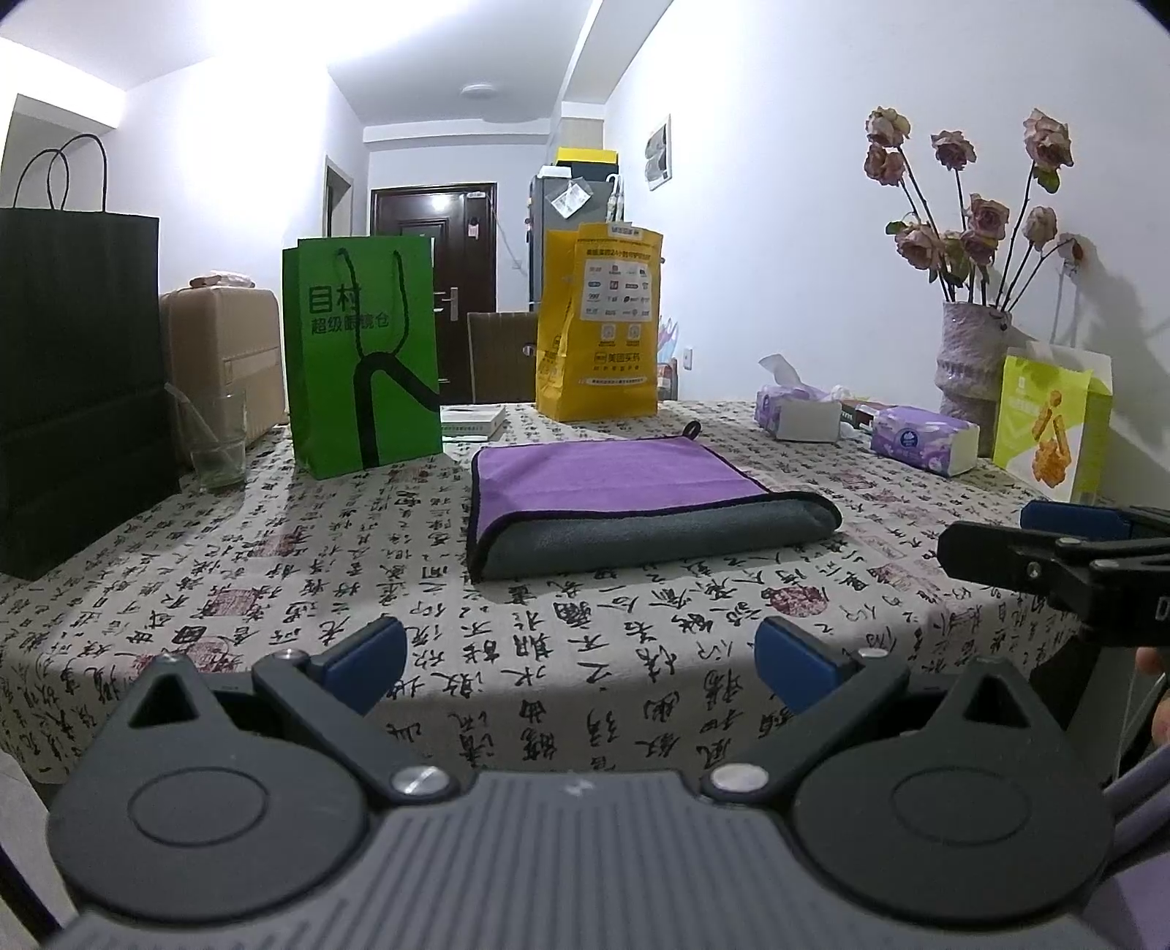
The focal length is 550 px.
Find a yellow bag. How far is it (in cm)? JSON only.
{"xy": [599, 308], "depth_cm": 79.6}
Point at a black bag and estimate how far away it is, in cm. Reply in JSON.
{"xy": [119, 450], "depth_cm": 41.2}
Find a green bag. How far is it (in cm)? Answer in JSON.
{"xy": [359, 311], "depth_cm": 56.0}
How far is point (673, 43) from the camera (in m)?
1.965
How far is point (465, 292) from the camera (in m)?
4.685
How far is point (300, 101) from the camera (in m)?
2.378
